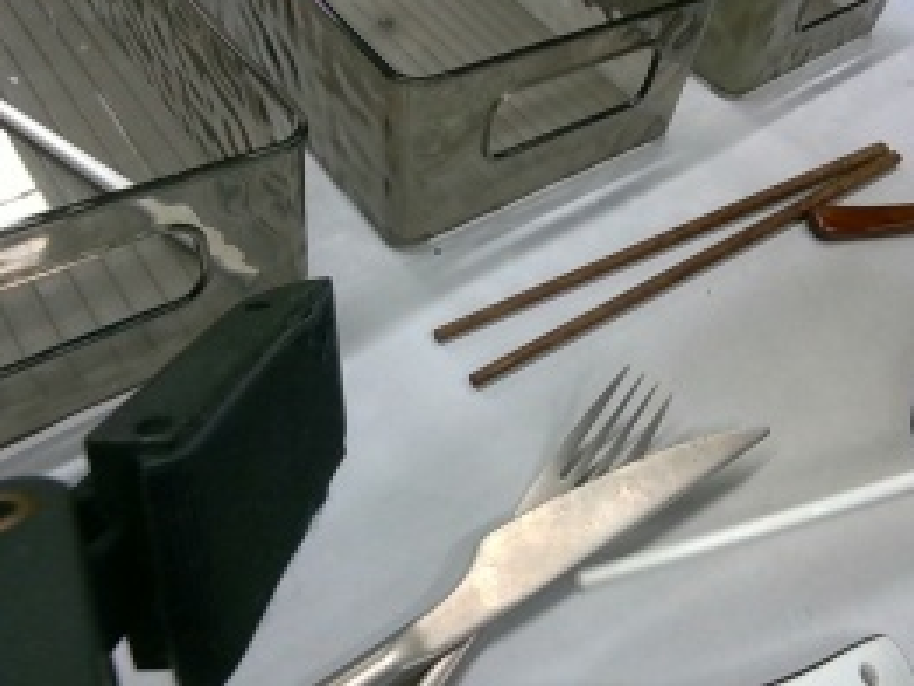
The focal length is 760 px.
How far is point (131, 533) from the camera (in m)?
0.064
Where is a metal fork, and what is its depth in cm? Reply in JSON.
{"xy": [590, 456], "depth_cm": 23.6}
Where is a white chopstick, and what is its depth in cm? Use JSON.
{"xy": [625, 572], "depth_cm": 21.7}
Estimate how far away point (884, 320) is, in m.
0.306
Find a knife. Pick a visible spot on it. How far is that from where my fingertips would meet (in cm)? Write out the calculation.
Where the fingertips would meet: at (639, 310), depth: about 11.2 cm
Knife: at (530, 551), depth: about 20.7 cm
Forward = object depth - fingertip depth = 20.7 - 11.2 = 9.5 cm
Right of the fingertips: about -2.1 cm
Down from the fingertips: about 7.2 cm
Total distance = sqrt(forward^2 + right^2 + down^2) = sqrt(9.5^2 + (-2.1)^2 + 7.2^2) = 12.1 cm
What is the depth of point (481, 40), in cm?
37.6
